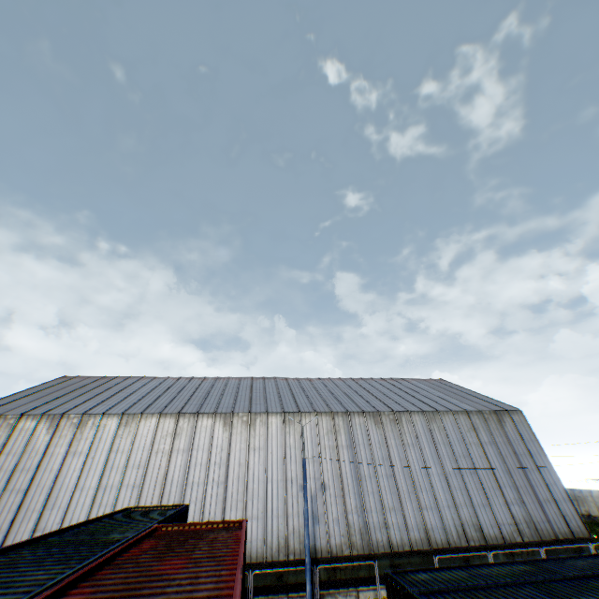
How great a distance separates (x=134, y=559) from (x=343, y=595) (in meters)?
19.4

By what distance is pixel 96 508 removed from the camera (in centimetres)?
1997

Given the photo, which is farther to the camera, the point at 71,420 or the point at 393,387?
the point at 393,387

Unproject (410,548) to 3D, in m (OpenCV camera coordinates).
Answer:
(7.68, 17.28, 20.75)

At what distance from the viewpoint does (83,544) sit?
22.9 feet

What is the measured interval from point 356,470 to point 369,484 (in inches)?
51.6

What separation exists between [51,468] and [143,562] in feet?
74.6

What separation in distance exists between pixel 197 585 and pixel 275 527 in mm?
20033

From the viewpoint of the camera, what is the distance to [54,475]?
68.4 ft

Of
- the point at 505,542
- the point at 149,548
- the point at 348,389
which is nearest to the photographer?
the point at 149,548

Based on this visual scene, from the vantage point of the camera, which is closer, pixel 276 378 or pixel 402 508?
pixel 402 508

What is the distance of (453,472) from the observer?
24.5 m

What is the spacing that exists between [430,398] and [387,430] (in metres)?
8.79

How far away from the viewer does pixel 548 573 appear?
13.1 metres

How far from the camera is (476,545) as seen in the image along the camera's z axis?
21219 millimetres

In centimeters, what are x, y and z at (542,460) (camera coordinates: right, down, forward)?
(2116, 1407, 2609)

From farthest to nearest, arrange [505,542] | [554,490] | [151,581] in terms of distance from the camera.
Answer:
[554,490]
[505,542]
[151,581]

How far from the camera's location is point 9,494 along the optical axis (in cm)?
1986

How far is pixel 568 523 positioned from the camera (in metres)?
23.1

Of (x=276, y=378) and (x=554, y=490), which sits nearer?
(x=554, y=490)

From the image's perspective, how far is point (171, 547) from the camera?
633 cm

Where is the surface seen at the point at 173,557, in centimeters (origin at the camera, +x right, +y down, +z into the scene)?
(-237, 485, 563)

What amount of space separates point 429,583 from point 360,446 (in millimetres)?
12393
